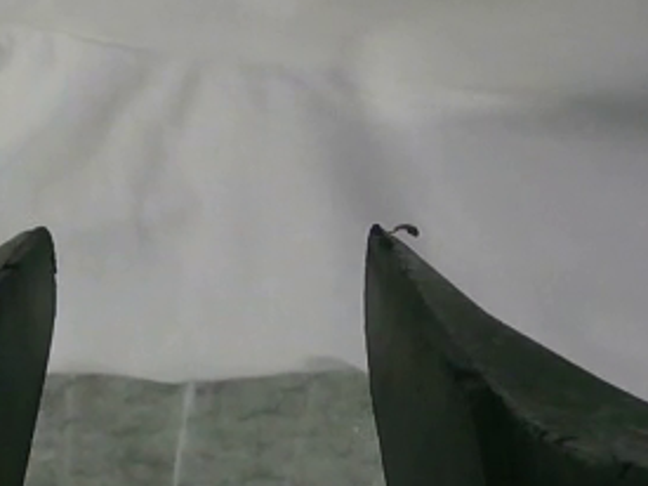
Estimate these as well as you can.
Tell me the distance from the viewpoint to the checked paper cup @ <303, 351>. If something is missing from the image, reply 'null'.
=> null
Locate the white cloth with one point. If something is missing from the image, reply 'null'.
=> <243, 53>
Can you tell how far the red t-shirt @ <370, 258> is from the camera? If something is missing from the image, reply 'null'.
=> null
